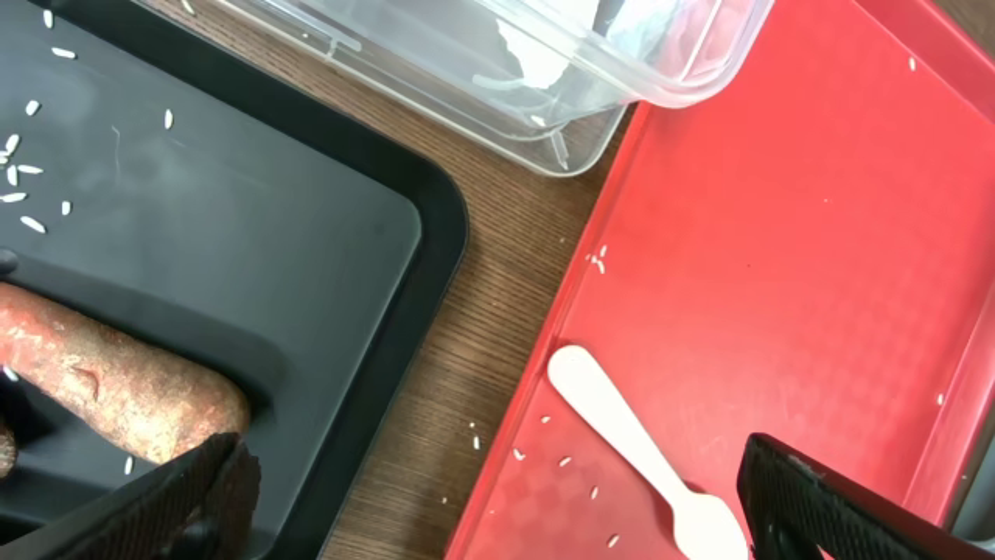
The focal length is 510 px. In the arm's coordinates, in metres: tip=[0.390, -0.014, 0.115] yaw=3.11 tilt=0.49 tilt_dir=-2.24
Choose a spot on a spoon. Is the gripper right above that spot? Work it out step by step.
Spoon: pixel (622, 436)
Going straight down, the gripper lands at: (421, 361)
Offset right in the picture ≈ 0.104 m
Offset up in the picture ≈ -0.051 m
Picture right, in the arm's axes = (cos(yaw), sin(yaw)) = (cos(3.11), sin(3.11)) = (-1.000, 0.032)
Picture up, in the arm's axes = (-sin(yaw), cos(yaw)) = (-0.032, -1.000)
Move = offset right * picture right + offset up * picture up = 0.104 * (-1.000, 0.032) + (-0.051) * (-0.032, -1.000) = (-0.102, 0.054) m
New position = tip + move = (0.390, -0.014) + (-0.102, 0.054) = (0.288, 0.040) m
Length of the move = sqrt((-0.102)^2 + 0.054^2) = 0.115 m
Lined up (within 0.02 m)? 0.115 >= 0.02, so no
